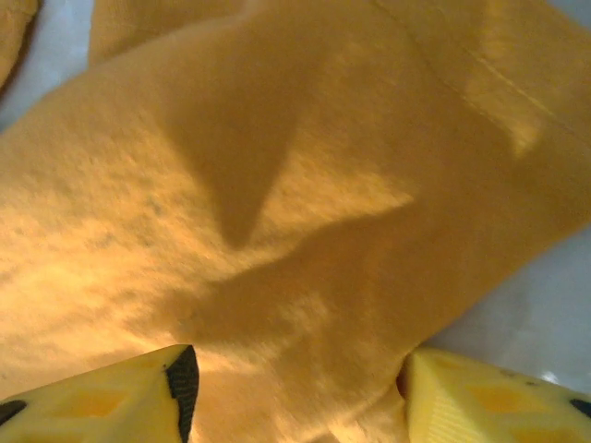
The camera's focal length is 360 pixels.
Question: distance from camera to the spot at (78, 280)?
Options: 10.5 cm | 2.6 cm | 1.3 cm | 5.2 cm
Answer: 10.5 cm

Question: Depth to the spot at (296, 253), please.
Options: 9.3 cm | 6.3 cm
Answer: 9.3 cm

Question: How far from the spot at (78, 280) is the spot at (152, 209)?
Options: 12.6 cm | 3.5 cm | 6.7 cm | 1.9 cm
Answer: 3.5 cm

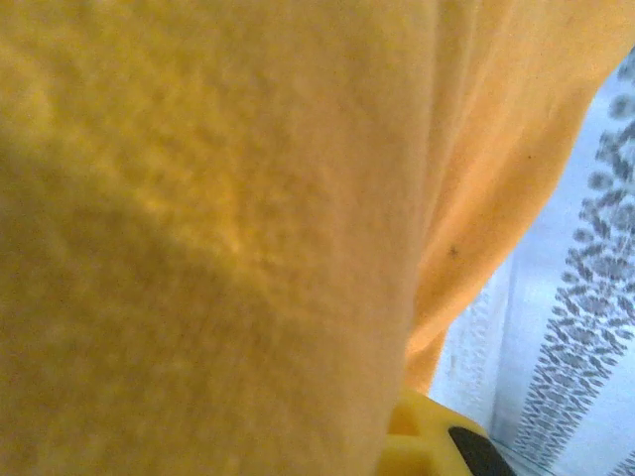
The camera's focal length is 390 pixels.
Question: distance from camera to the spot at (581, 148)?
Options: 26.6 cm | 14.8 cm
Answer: 26.6 cm

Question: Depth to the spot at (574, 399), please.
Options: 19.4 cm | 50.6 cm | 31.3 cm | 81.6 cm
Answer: 50.6 cm

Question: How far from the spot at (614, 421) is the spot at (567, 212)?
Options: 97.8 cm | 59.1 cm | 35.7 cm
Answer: 35.7 cm

